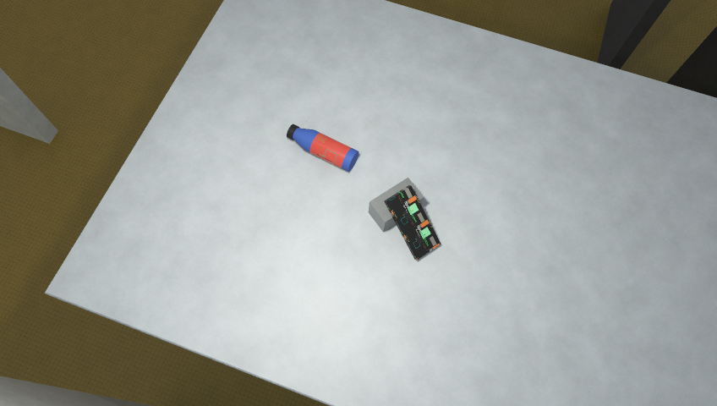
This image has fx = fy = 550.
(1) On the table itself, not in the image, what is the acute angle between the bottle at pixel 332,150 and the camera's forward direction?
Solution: around 65 deg
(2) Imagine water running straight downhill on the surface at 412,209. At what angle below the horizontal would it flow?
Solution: around 34 deg
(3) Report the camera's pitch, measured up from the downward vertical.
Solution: around 24 deg
